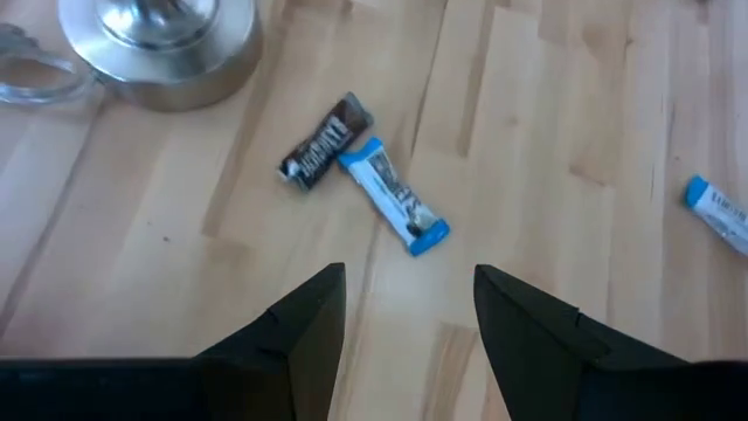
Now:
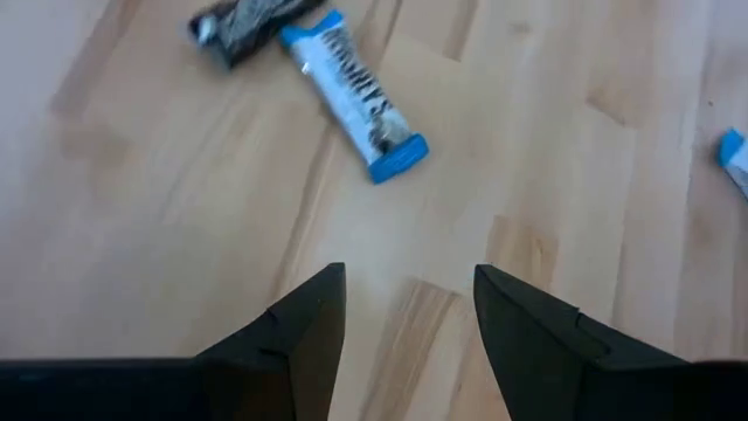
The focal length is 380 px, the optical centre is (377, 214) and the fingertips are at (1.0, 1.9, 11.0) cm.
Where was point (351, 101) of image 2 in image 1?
[392, 203]
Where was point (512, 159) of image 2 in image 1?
[513, 227]
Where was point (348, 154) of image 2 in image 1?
[393, 238]
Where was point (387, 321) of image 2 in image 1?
[430, 358]
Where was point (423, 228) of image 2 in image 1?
[450, 286]
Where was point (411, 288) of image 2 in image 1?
[446, 331]
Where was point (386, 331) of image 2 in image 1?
[429, 369]
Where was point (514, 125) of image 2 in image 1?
[513, 200]
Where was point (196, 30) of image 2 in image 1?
[286, 171]
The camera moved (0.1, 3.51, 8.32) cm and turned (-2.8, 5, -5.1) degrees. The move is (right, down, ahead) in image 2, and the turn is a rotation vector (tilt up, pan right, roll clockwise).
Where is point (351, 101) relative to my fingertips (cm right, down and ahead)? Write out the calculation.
In image 1: (392, 203)
Lens distortion: small
Without the rotation = (392, 203) rotated by (2.8, -5, 5.1) degrees = (361, 184)
Parallax in y = 184 - 101 = 83 px
Pixels from centre = 184 - 214 = -30 px
Depth = (focal length * move down - pixels from centre * move ahead) / parallax = (380 * 3.51 - (-30) * 8.32) / 83 = (1333.8 - (-249.6)) / 83 = 1583.4 / 83 = 19.1 cm
Right of the camera = (x - centre x) * depth / focal length = (351 - 377) * 19.1 / 380 = -1.3 cm
Down from the camera = (y - centre y) * depth / focal length = (101 - 214) * 19.1 / 380 = -5.7 cm
Offset = (right, down, depth) - fingertips = (-1.3, -5.7, 19.1) - (1.0, 1.9, 11.0) = (-2.3, -7.6, 8.1) cm
Between the fingers? no
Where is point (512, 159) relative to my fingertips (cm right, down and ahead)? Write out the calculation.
In image 1: (513, 227)
Lens distortion: small
Without the rotation = (513, 227) rotated by (2.8, -5, 5.1) degrees = (476, 219)
Parallax in y = 219 - 159 = 60 px
Pixels from centre = 219 - 214 = 5 px
Depth = (focal length * move down - pixels from centre * move ahead) / parallax = (380 * 3.51 - 5 * 8.32) / 60 = (1333.8 - 41.6) / 60 = 1292.2 / 60 = 21.5 cm
Right of the camera = (x - centre x) * depth / focal length = (512 - 377) * 21.5 / 380 = 7.6 cm
Down from the camera = (y - centre y) * depth / focal length = (159 - 214) * 21.5 / 380 = -3.1 cm
Offset = (right, down, depth) - fingertips = (7.6, -3.1, 21.5) - (1.0, 1.9, 11.0) = (6.6, -5.0, 10.5) cm
Between the fingers? no
